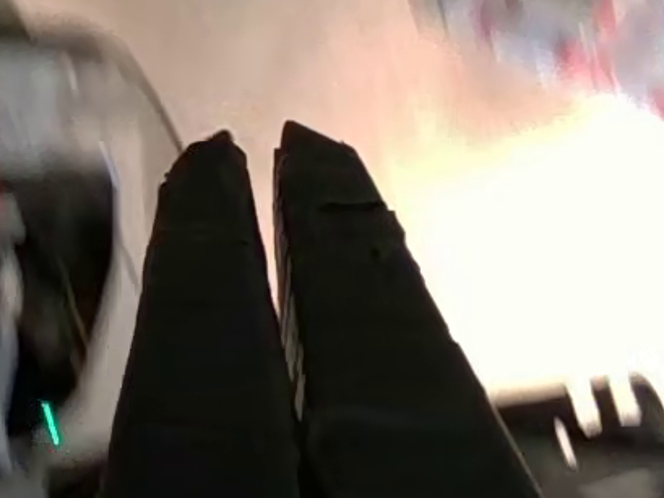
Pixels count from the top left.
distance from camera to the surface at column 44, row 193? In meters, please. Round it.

0.87 meters.

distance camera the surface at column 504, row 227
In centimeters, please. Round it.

167 centimeters.

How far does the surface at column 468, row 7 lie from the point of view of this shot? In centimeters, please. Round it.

136 centimeters.

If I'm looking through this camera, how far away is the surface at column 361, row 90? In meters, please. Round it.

1.33 meters.

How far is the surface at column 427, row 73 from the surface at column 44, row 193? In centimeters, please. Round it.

65 centimeters.

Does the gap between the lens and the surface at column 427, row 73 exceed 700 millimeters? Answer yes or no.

Yes.

